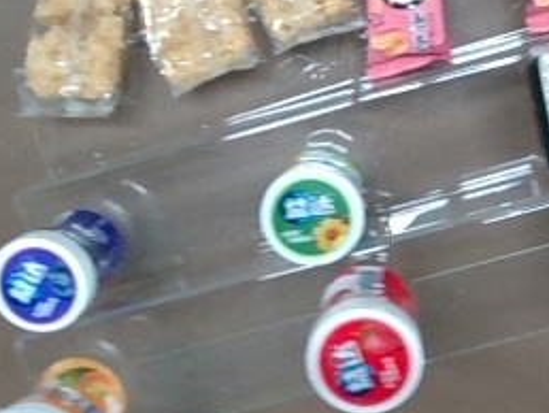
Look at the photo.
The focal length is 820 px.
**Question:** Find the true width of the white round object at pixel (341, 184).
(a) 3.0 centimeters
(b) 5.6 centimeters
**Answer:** b

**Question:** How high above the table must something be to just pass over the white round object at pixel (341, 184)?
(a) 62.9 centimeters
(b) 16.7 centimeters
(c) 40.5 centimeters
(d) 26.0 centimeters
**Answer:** b

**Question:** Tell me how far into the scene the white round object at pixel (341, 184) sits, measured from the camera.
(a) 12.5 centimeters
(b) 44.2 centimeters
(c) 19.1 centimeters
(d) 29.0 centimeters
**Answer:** b

